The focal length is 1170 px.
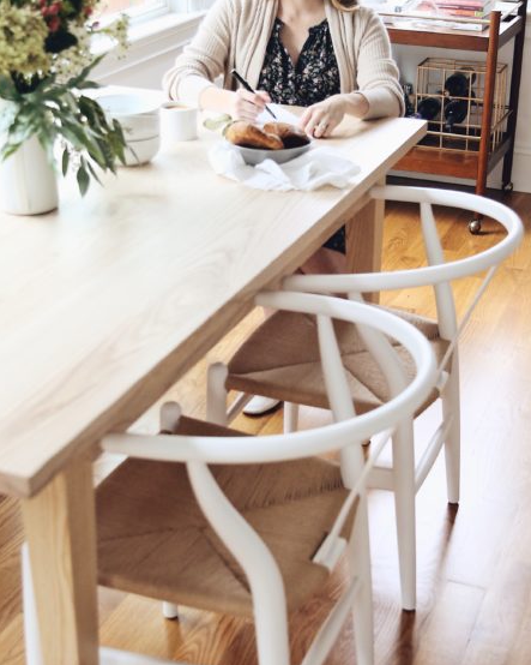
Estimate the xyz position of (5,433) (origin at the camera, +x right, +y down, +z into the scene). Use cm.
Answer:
(-30, 12, 135)

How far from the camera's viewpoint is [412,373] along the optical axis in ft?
7.02

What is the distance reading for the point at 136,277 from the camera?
1779 mm

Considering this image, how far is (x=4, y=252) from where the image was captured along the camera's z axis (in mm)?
1863

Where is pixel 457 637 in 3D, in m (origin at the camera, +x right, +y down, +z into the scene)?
(0.36, 0.57, 2.20)

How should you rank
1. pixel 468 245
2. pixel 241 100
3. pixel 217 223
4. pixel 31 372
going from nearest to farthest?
pixel 31 372 → pixel 217 223 → pixel 241 100 → pixel 468 245

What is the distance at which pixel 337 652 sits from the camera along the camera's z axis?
7.10 feet

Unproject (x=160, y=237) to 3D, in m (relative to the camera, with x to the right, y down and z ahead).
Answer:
(-0.17, -0.16, 1.95)

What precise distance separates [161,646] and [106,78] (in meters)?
2.07

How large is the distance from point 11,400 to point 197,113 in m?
1.23

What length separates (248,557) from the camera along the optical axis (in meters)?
1.52

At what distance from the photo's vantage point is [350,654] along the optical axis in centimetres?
216

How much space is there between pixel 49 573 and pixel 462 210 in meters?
3.30

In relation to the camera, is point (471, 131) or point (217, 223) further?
point (471, 131)

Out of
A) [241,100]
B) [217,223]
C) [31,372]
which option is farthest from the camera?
[241,100]

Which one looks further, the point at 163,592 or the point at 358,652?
the point at 358,652

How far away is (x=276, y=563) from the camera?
5.23 ft

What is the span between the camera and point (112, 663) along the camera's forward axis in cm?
168

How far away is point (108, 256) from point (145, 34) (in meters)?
2.25

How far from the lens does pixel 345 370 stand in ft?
7.15

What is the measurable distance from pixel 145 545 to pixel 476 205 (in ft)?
3.10

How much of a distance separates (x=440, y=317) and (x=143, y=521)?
0.82 m
